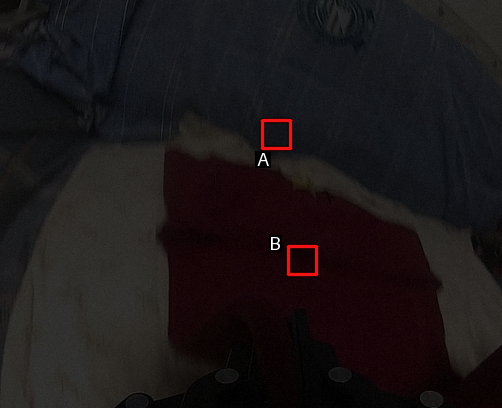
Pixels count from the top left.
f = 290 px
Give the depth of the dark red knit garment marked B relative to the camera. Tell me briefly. Approximately 0.374 m.
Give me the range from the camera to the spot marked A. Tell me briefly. 0.544 m from the camera.
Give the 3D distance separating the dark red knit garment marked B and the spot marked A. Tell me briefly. They're about 0.267 m apart.
